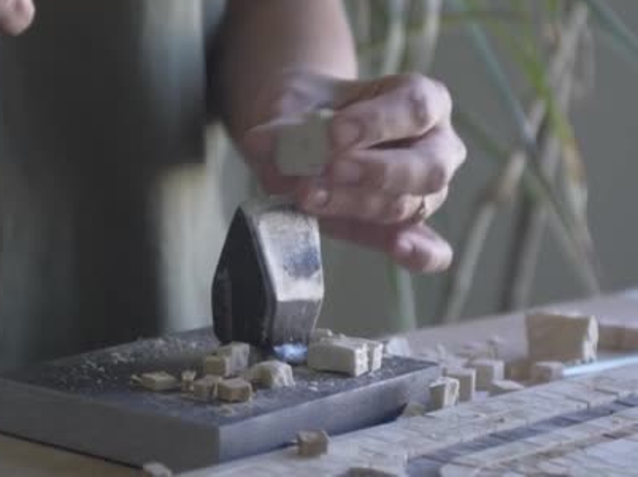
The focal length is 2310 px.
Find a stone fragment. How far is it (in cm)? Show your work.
Pixel: (561, 336)
Endpoints: (527, 333), (597, 341)
Size in pixels = √((597 − 527)² + (341 − 333)²) = 70 px
Physical size ≈ 3.7 cm
Depth = focal length × physical size ÷ size in pixels = 2310 × 3.7 ÷ 70 = 122.1 cm
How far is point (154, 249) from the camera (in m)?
1.323
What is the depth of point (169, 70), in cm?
132.7
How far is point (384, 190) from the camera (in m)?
1.186
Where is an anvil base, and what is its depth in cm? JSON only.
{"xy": [175, 419], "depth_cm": 99.8}
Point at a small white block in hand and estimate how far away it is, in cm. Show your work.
Pixel: (302, 145)
Endpoints: (288, 175), (319, 110)
Size in pixels = √((319 − 288)² + (175 − 110)²) = 72 px
Physical size ≈ 3.6 cm
Depth = focal length × physical size ÷ size in pixels = 2310 × 3.6 ÷ 72 = 115.5 cm
